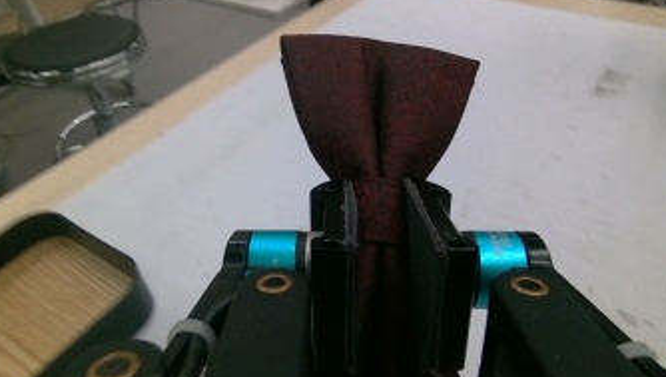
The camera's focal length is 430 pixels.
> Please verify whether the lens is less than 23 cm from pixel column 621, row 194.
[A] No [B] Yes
A
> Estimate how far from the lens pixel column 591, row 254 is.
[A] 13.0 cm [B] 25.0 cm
B
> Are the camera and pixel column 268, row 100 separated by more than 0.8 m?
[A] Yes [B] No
B
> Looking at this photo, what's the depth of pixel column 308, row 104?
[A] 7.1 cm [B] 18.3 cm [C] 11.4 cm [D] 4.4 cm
C
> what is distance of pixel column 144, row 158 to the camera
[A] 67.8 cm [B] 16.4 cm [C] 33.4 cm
C
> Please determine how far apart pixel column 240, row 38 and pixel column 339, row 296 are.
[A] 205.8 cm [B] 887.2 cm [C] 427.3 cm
A
